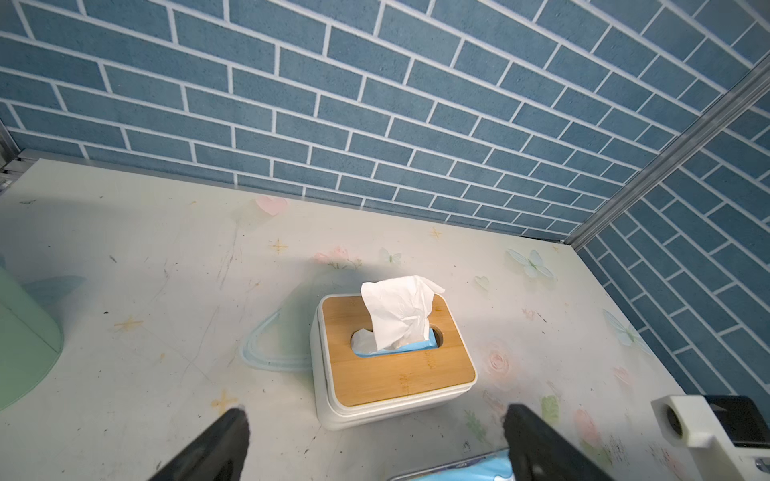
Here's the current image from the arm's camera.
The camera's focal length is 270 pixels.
What forward distance along the gripper's axis separates the fingertips from the white tissue box at column 378, row 388, in mm? Roughly is fine. 122 millimeters
Tell me if the tool tip is pointed at the white tissue sheet at column 397, row 299 with no more than 40 millimeters of miss. Yes or no? no
lateral offset of the white tissue box at column 378, row 388 from the gripper fingers, in mm? Roughly is fine. right: 2 millimeters
